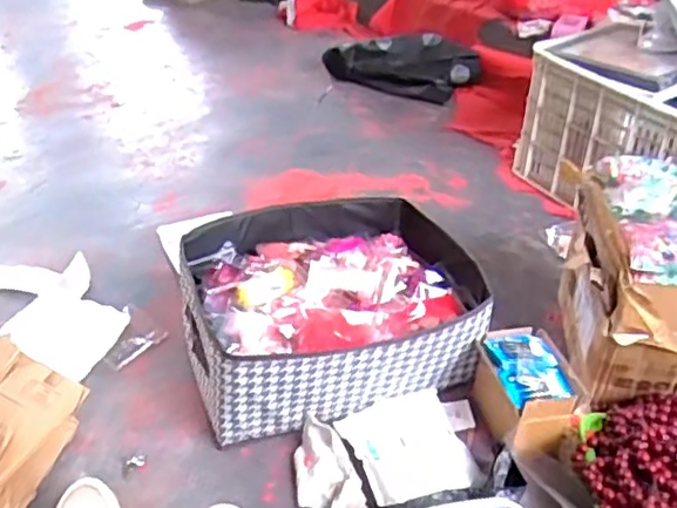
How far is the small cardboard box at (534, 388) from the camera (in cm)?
99.2
